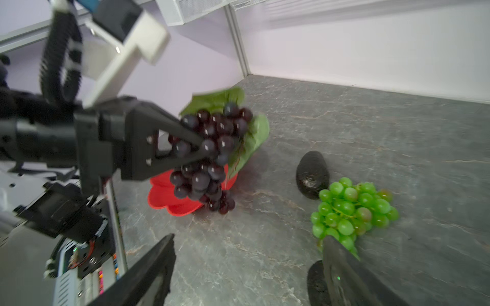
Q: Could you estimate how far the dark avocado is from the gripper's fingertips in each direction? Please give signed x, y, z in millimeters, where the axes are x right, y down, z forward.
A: (111, -9, 198)
